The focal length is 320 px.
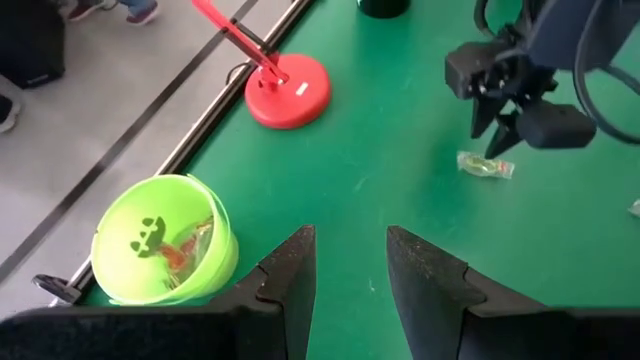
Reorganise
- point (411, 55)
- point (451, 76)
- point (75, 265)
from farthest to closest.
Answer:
point (75, 265), point (411, 55), point (451, 76)

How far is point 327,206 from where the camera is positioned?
0.47 m

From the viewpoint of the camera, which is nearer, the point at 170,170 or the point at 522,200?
the point at 522,200

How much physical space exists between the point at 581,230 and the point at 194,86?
5.925 ft

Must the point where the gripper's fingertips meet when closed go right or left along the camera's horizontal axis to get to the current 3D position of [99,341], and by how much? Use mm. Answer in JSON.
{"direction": "left", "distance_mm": 35}

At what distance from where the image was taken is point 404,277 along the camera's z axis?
87 mm

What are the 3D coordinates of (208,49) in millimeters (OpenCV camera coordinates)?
(-672, -785, 1890)

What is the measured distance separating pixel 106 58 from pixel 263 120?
2.00 metres

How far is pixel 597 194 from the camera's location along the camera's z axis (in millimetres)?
431

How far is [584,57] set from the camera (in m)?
0.23

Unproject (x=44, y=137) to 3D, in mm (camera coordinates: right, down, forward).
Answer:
(-1514, -249, 1740)

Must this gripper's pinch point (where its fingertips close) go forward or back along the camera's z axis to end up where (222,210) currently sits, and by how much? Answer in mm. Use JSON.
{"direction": "forward", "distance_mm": 276}

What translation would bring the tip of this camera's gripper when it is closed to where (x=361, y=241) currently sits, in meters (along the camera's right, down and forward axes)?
(0.043, 0.061, 0.334)

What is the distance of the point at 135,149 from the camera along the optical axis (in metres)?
1.63

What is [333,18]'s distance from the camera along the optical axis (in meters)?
0.64

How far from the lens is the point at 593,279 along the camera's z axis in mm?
388

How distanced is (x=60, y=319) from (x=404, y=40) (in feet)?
2.13

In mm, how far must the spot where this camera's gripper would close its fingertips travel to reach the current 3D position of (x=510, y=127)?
312

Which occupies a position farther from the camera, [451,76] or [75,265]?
[75,265]

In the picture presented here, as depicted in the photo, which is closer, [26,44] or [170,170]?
[170,170]

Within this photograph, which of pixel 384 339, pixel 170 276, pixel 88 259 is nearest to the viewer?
pixel 384 339

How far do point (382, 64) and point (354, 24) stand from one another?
4.72 inches

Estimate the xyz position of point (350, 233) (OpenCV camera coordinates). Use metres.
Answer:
(0.038, 0.070, 0.451)

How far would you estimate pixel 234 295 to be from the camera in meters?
0.06

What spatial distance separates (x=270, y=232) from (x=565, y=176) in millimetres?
421

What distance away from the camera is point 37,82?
6.241 ft

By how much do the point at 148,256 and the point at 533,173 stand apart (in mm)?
544
